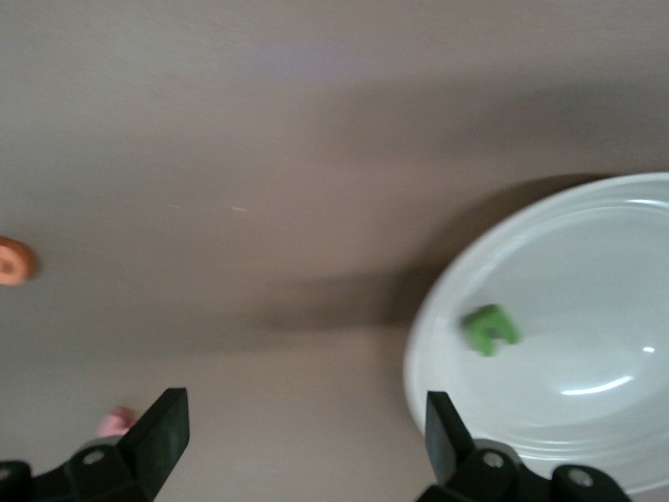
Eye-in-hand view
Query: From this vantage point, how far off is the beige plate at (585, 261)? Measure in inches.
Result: about 7.9 in
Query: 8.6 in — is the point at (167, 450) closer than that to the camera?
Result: yes
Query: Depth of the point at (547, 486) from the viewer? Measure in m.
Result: about 0.100 m
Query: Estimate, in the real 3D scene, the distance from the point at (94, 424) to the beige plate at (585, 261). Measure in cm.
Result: about 32.0 cm
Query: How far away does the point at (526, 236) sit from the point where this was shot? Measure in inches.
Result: about 7.6 in
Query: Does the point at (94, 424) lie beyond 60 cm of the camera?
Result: no
